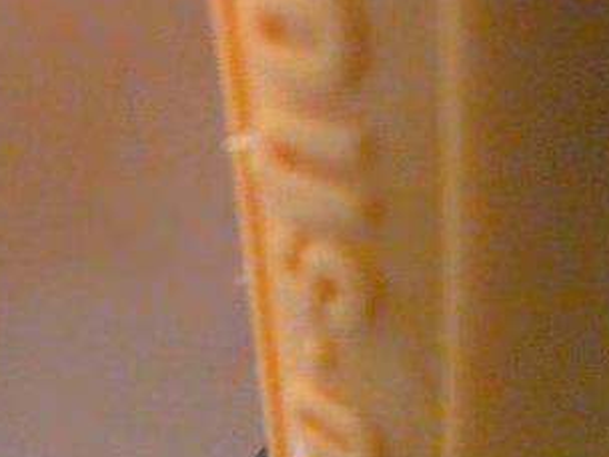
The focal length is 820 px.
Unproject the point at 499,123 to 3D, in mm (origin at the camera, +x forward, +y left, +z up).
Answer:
(50, -12, 6)

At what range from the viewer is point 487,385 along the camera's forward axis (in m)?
0.06

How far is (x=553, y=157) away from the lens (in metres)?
0.05

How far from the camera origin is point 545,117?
4.9cm

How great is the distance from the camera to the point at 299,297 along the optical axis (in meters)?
0.06

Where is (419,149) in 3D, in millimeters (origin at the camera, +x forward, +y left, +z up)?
(53, -8, 5)

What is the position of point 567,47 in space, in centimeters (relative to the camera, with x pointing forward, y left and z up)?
(4.8, -1.6, 1.1)

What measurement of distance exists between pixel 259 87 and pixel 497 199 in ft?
0.06

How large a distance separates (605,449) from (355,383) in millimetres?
19

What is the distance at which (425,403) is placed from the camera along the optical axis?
0.190ft

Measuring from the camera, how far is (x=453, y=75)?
0.05 metres

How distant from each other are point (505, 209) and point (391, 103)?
0.033ft

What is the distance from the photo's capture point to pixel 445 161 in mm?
52

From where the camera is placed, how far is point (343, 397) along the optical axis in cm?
6.2

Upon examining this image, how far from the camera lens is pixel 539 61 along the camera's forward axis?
0.05m
